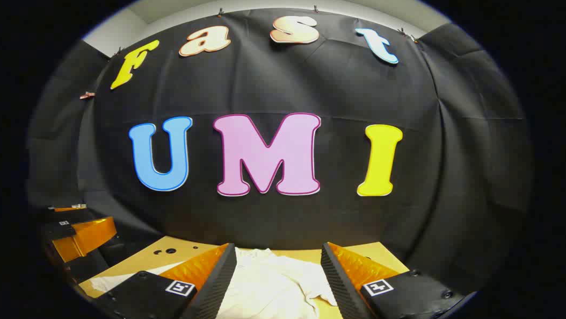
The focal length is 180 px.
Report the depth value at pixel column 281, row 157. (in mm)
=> roughly 558 mm
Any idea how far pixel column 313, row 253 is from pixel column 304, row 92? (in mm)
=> roughly 719 mm
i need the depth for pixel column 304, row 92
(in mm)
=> roughly 562 mm
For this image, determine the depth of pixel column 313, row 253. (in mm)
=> roughly 626 mm
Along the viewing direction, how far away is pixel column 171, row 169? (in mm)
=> roughly 545 mm
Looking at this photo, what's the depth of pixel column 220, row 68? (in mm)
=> roughly 543 mm
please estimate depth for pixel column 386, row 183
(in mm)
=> roughly 593 mm
